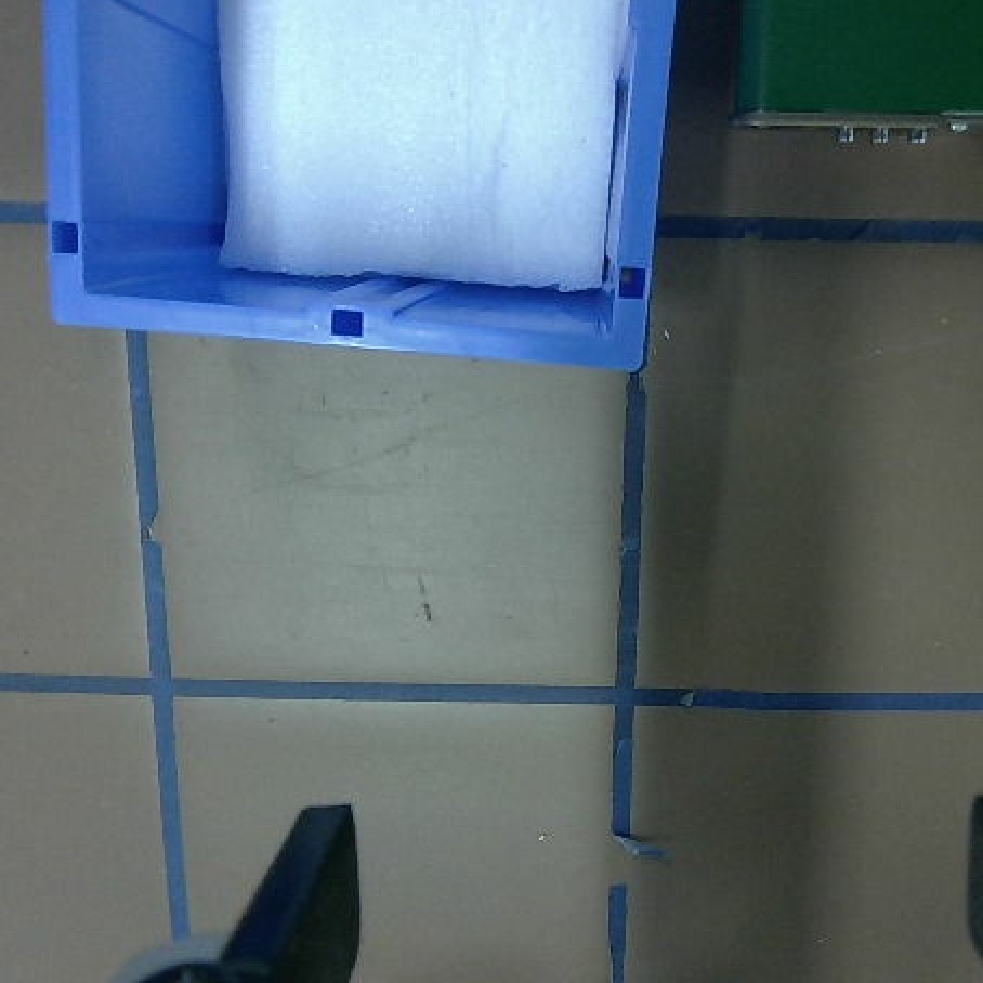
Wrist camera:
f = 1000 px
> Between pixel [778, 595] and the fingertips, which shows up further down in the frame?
The fingertips are further down in the frame.
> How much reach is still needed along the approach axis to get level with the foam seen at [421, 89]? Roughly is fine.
The remaining forward travel before the fingers are even with the foam seen at [421, 89] is 28 cm.
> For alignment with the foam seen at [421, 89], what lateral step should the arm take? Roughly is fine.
Taken left-right from the claw, the foam seen at [421, 89] is located 8 cm to the left.
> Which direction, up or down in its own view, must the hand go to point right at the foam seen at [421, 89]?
Pointing the TCP at the foam seen at [421, 89] means moving it in the image up.
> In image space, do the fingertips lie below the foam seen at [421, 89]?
Yes.
